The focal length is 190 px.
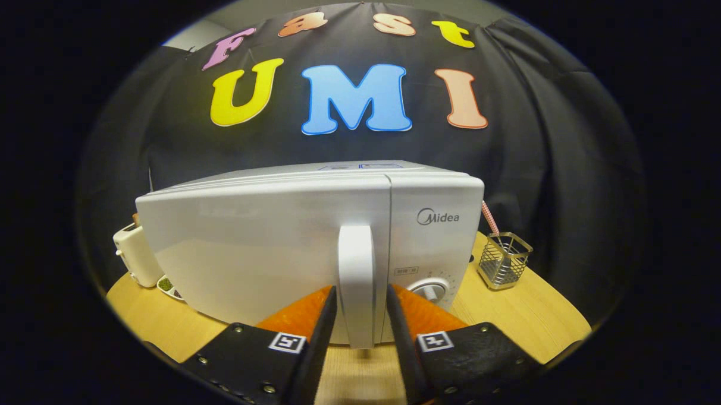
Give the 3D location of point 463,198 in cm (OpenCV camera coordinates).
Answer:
(7.2, -0.4, 12.3)

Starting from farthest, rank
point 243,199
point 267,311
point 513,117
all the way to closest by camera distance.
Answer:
point 513,117 → point 267,311 → point 243,199

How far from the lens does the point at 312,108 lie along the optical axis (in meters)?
0.531

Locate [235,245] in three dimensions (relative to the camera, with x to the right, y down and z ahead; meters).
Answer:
(-0.098, 0.037, 0.127)

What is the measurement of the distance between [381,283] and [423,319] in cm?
5.9

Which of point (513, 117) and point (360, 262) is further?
point (513, 117)

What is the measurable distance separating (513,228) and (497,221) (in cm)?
7.6

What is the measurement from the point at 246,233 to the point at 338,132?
503 millimetres

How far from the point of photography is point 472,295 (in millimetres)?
267

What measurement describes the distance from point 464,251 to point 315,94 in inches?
24.74

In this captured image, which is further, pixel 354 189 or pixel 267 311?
pixel 267 311

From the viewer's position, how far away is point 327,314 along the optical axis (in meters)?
0.093

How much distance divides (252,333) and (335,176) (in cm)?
12.4

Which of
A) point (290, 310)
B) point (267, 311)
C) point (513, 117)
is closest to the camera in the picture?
point (290, 310)

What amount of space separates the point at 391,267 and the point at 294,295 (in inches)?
3.38

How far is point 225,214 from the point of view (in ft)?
0.392

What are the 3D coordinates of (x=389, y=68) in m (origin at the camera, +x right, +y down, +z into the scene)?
(0.096, -0.522, 0.500)

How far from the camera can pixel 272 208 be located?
119 millimetres

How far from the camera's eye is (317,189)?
0.118 metres

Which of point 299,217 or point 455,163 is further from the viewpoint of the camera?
point 455,163

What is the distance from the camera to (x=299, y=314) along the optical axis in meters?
0.089

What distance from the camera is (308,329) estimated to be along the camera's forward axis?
0.075m

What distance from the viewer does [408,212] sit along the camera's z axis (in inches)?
4.92
